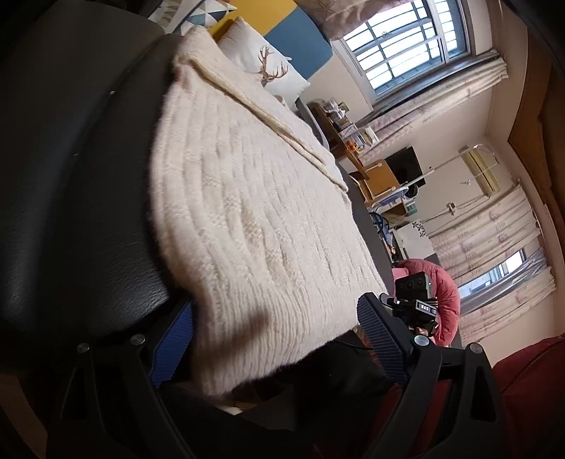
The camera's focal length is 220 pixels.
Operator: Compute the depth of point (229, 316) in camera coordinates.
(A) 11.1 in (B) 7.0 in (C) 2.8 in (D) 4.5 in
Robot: (D) 4.5 in
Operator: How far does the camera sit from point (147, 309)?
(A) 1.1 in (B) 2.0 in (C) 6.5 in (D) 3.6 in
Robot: (D) 3.6 in
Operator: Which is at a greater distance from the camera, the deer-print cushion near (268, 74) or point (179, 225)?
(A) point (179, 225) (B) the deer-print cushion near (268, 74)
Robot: (B) the deer-print cushion near (268, 74)
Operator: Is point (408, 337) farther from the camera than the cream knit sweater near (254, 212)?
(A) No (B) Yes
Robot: (A) No
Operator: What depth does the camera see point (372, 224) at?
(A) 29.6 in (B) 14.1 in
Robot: (A) 29.6 in
